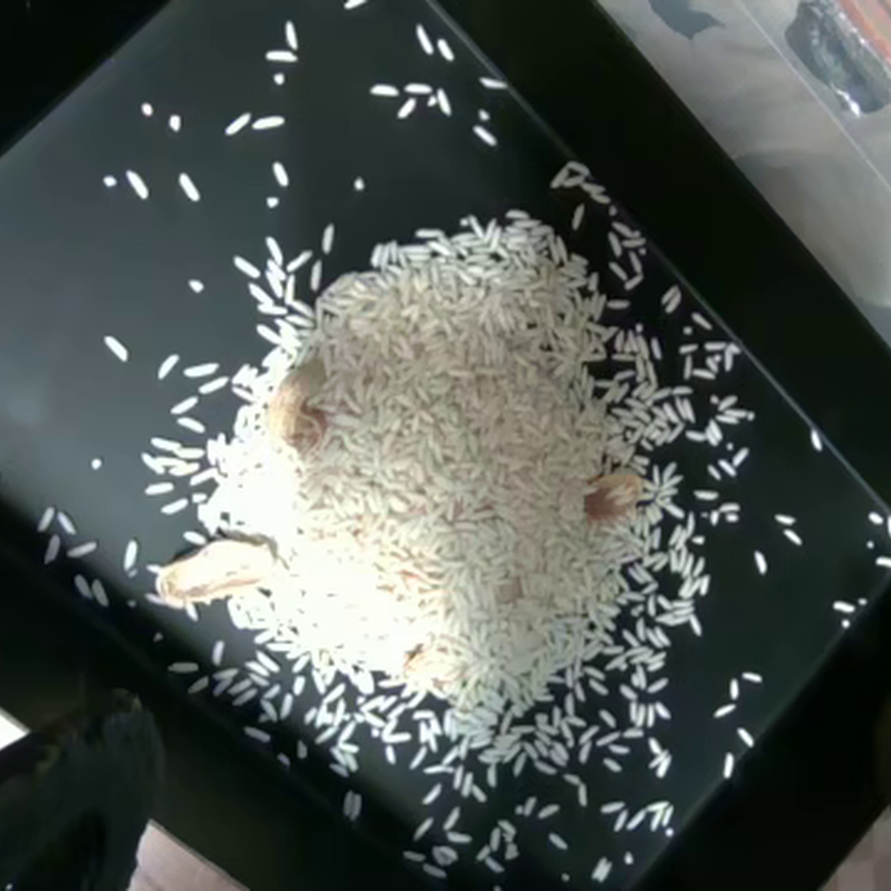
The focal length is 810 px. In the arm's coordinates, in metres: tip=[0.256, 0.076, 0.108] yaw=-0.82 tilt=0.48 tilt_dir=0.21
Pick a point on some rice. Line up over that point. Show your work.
Rice: pixel (446, 483)
Spot straight below the gripper: (395, 559)
Error right in the image ≈ 0.013 m
Error up in the image ≈ 0.019 m
Image right, in the arm's axes = (cos(yaw), sin(yaw)) = (cos(-0.82), sin(-0.82)) = (0.682, -0.731)
Image up, in the arm's axes = (-sin(yaw), cos(yaw)) = (0.731, 0.682)
Move = error right × image right + error up × image up = 0.013 × (0.682, -0.731) + 0.019 × (0.731, 0.682) = (0.023, 0.003) m
New position = tip + move = (0.256, 0.076) + (0.023, 0.003) = (0.279, 0.079) m
Length of the move = √(0.023² + 0.003²) = 0.023 m
Already lined up (within 0.02 m)? 0.023 ≥ 0.02, so no
